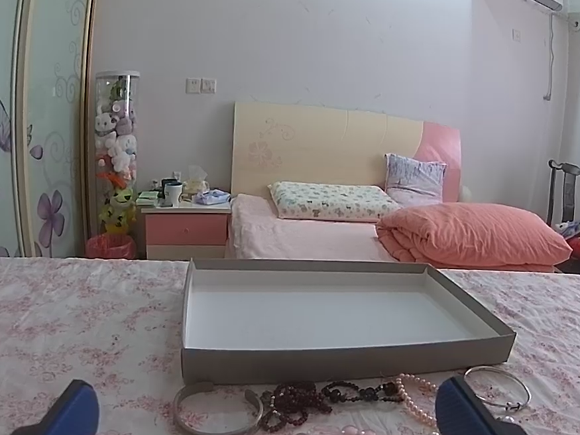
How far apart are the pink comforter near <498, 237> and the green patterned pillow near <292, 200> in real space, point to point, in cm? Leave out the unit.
103

